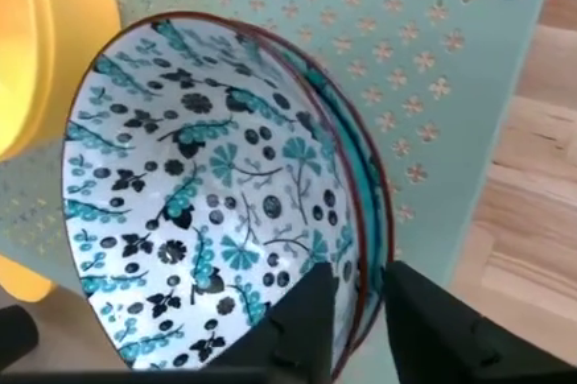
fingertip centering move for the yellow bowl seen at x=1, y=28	6.8 inches to the left, then 2.5 inches up
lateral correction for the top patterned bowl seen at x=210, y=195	left
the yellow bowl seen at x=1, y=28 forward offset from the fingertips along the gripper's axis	5.3 inches
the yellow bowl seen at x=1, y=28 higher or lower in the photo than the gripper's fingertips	higher
